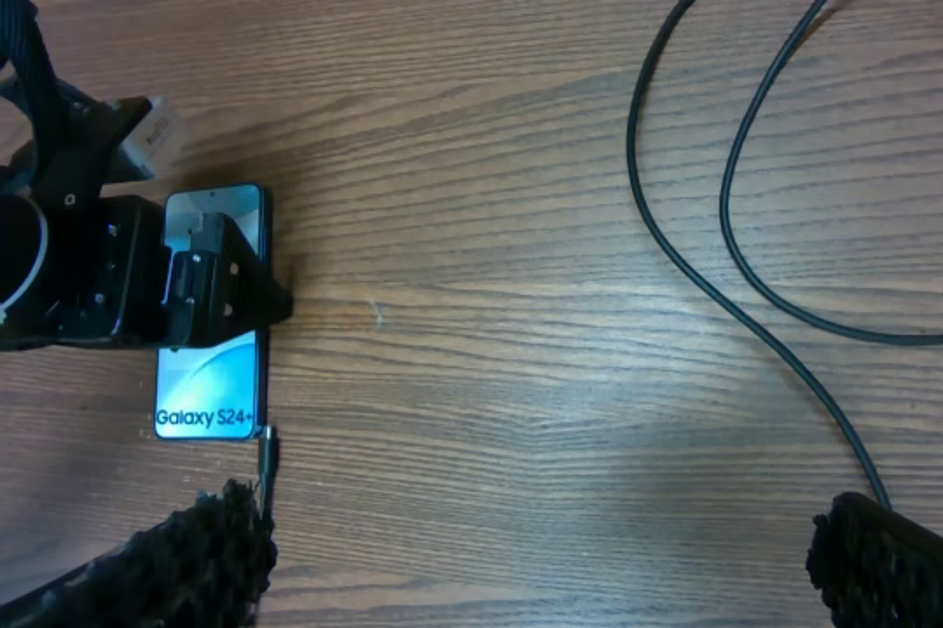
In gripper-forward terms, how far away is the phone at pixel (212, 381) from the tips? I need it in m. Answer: Around 0.216m.
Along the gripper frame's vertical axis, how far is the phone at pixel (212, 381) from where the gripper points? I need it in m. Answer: Down by 0.106m.
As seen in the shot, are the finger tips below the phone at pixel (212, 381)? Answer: Yes.
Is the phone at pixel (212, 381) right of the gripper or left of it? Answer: Left.
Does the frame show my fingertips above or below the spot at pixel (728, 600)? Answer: Above.
